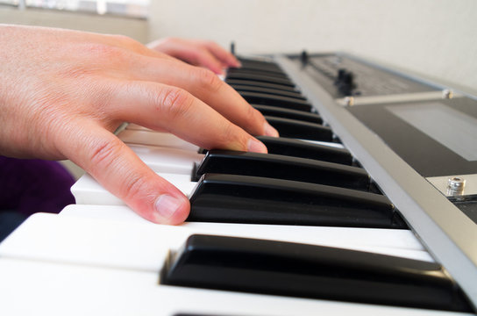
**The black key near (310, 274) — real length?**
The maximum extent of the black key near (310, 274) is roughly 3.3 inches.

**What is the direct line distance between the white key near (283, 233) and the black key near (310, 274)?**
The 3D distance between the white key near (283, 233) and the black key near (310, 274) comes to 1.0 inches.

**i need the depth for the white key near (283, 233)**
The depth of the white key near (283, 233) is 6.5 inches.

